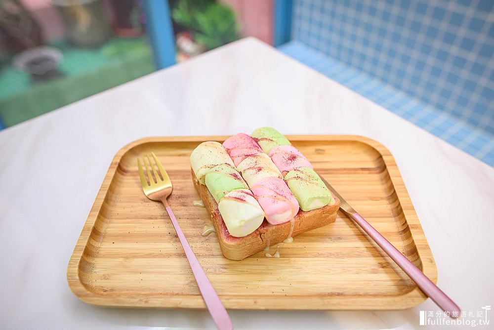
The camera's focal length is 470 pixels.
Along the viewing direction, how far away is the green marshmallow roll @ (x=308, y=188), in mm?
About 427 mm.
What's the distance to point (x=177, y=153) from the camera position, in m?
Its depth is about 0.539 m.
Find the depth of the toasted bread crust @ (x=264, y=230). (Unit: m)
I'd say 0.412 m.
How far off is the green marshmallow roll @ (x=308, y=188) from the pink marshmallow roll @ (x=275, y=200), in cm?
The distance is about 3.6 cm.
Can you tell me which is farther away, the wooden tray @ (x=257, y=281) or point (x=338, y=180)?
Point (x=338, y=180) lies farther out.
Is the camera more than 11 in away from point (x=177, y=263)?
yep
